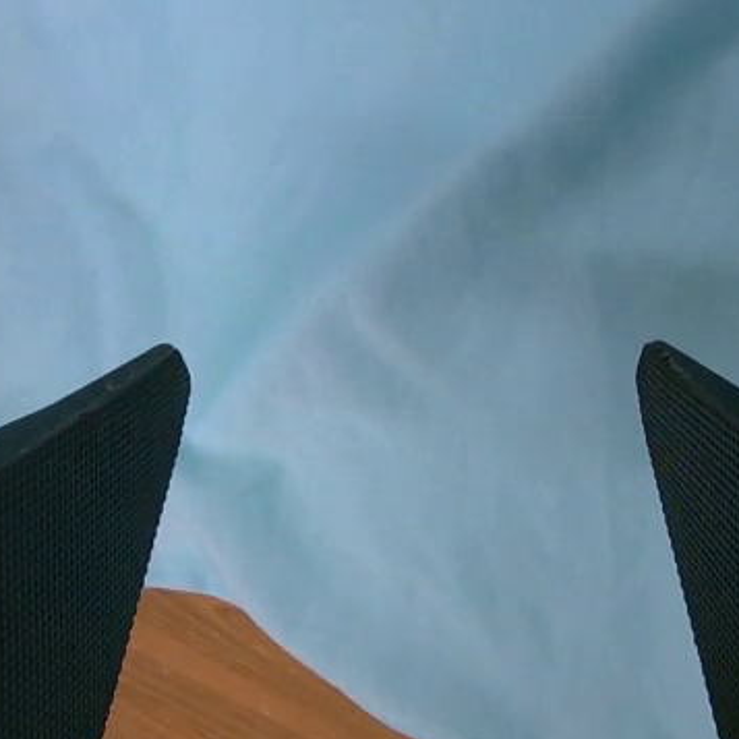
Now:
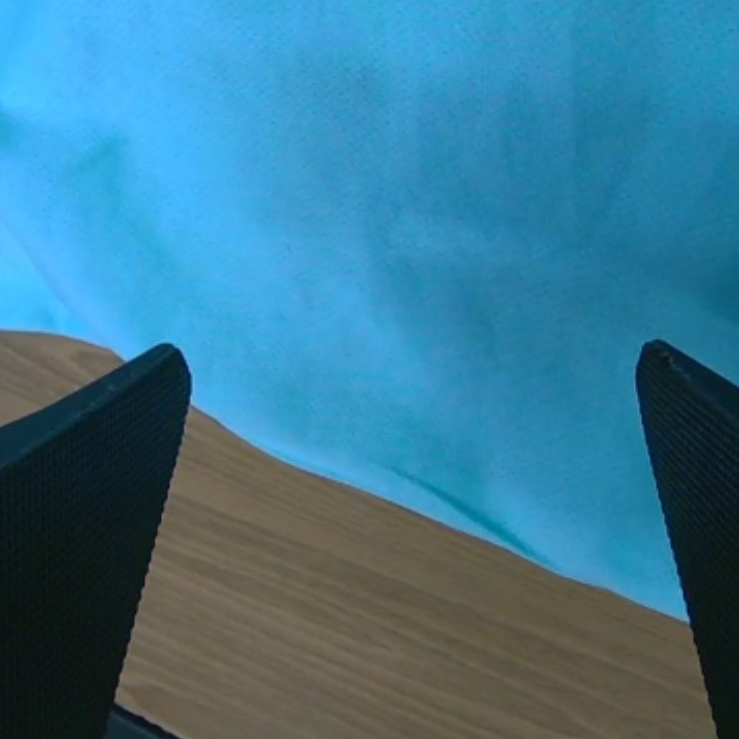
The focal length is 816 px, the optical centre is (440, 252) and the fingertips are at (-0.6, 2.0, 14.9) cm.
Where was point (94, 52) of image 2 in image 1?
[264, 417]
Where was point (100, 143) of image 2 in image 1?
[262, 473]
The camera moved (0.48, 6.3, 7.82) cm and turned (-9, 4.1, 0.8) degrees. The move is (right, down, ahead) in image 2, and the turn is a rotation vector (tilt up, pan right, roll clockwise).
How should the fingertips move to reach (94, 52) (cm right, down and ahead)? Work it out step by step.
In image 1: (264, 417)
Lens distortion: small
Without the rotation = (264, 417) rotated by (9, -4.1, -0.8) degrees = (207, 291)
Shift in y = 291 − 52 = 239 px
Pixels from centre = 291 − 252 = 39 px
Depth = (focal length × move down − pixels from centre × move ahead) / shift = (816 × 6.3 − 39 × 7.82) / 239 = (5140.8 − 304.98) / 239 = 4835.82 / 239 = 20.2 cm
Right of the camera = (x − centre x) × depth / focal length = (94 − 440) × 20.2 / 816 = -8.6 cm
Down from the camera = (y − centre y) × depth / focal length = (52 − 252) × 20.2 / 816 = -5.0 cm
Offset = (right, down, depth) − fingertips = (-8.6, -5.0, 20.2) − (-0.6, 2.0, 14.9) = (-8.0, -7.0, 5.3) cm
Would the fingertips close on that exact spot? no
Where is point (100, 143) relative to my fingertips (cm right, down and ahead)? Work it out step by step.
In image 1: (262, 473)
Lens distortion: small
Without the rotation = (262, 473) rotated by (9, -4.1, -0.8) degrees = (208, 345)
Shift in y = 345 − 143 = 202 px
Pixels from centre = 345 − 252 = 93 px
Depth = (focal length × move down − pixels from centre × move ahead) / shift = (816 × 6.3 − 93 × 7.82) / 202 = (5140.8 − 727.26) / 202 = 4413.54 / 202 = 21.8 cm
Right of the camera = (x − centre x) × depth / focal length = (100 − 440) × 21.8 / 816 = -9.1 cm
Down from the camera = (y − centre y) × depth / focal length = (143 − 252) × 21.8 / 816 = -2.9 cm
Offset = (right, down, depth) − fingertips = (-9.1, -2.9, 21.8) − (-0.6, 2.0, 14.9) = (-8.5, -4.9, 6.9) cm
Would the fingertips close on that exact spot? no
